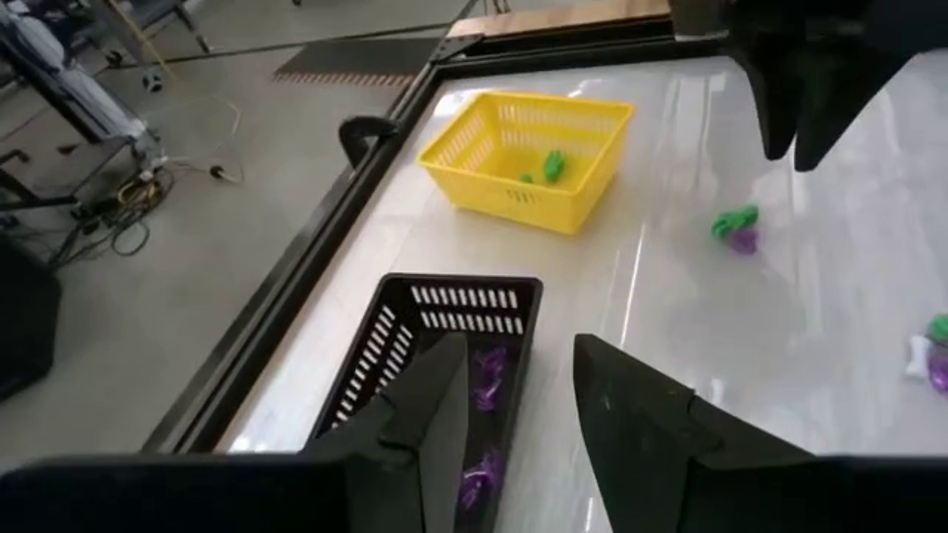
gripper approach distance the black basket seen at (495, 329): 196 mm
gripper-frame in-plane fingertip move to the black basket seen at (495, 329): 1 mm to the right, then 93 mm down
